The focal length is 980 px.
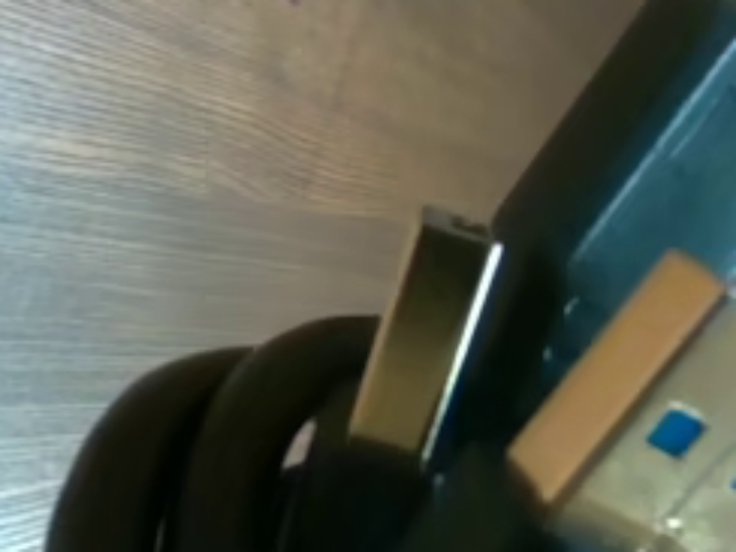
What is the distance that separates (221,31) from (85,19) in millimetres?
67

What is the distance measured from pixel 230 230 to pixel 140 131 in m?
0.075

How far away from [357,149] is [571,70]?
0.254m

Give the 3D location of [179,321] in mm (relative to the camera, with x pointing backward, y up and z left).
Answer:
(-399, -19, 78)

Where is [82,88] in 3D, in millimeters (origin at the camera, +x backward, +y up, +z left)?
(-318, 60, 93)

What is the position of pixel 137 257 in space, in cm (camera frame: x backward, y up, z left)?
(-36.6, 0.6, 8.7)

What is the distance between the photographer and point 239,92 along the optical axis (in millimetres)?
386

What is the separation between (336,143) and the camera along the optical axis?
45.8cm

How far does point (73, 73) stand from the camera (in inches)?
12.29

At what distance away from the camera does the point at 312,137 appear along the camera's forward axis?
1.442ft

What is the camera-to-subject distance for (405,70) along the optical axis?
0.488 meters

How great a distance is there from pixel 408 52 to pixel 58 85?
0.217 m

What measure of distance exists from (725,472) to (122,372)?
0.321 metres

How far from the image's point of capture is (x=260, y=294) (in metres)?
0.443

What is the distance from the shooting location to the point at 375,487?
0.291ft

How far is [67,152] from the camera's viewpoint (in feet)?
1.051

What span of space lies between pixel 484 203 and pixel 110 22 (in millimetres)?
344

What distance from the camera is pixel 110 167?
0.339 m
